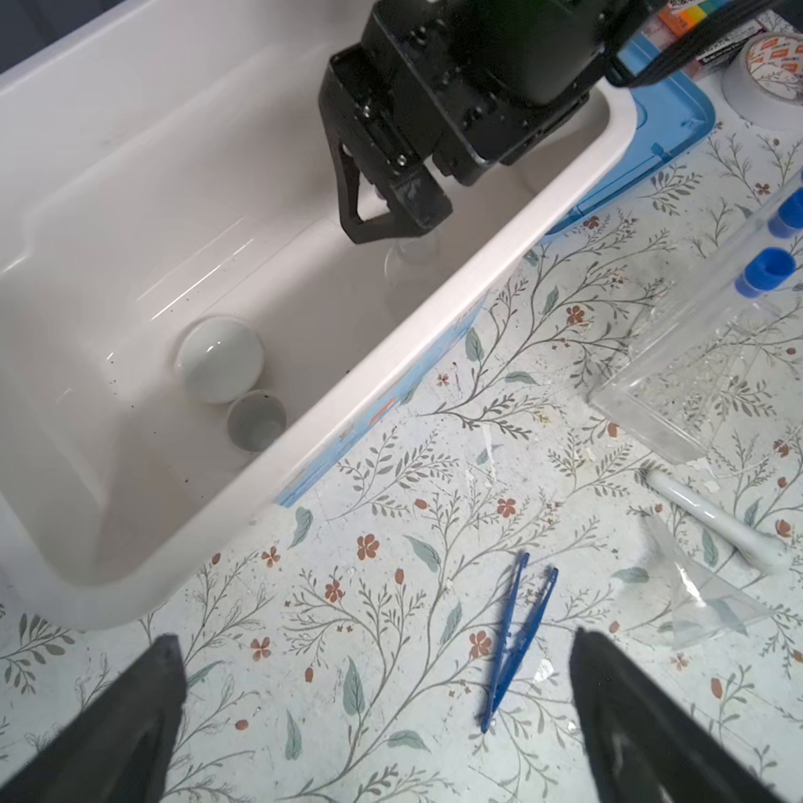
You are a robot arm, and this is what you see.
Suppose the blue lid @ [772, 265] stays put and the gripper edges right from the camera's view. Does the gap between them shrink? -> yes
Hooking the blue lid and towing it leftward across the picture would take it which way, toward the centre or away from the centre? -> toward the centre
